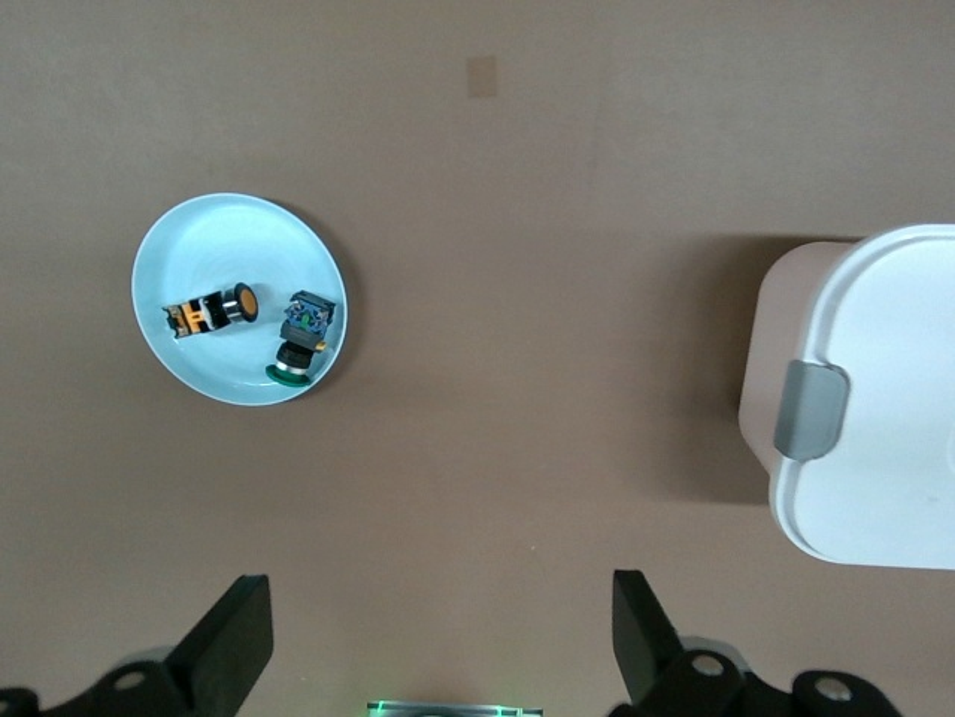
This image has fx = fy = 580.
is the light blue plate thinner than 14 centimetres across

no

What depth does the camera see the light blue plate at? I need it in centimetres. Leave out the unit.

49.6

